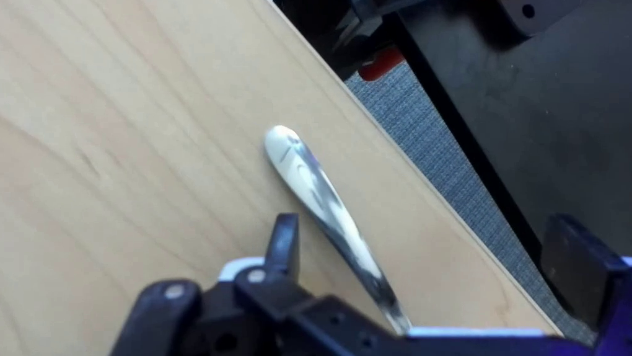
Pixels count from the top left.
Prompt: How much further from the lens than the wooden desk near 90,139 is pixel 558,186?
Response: Approx. 8.2 cm

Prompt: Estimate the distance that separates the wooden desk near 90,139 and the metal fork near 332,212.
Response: Approx. 8.3 cm

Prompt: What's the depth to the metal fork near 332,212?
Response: Approx. 16.1 cm

